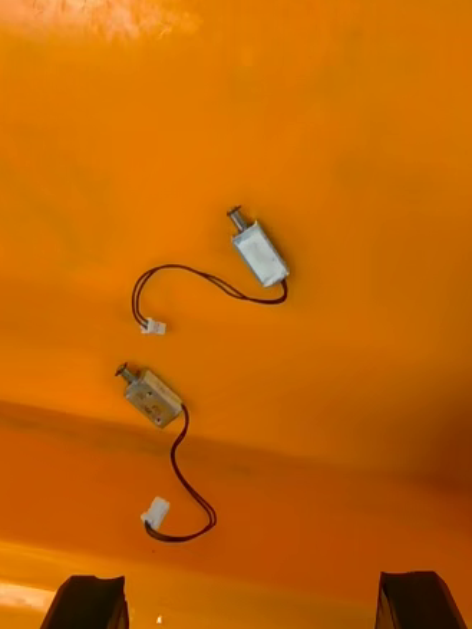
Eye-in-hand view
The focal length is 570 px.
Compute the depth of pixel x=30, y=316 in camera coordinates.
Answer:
21.3 cm.
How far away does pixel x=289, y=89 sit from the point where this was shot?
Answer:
18.2 cm.
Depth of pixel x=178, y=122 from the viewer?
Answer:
18.7 cm.
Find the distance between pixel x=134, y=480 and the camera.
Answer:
20.3 cm.
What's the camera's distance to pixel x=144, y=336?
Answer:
21.4 cm.
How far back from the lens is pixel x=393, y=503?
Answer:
22.1 cm.
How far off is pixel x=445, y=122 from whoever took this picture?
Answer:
18.4 cm.
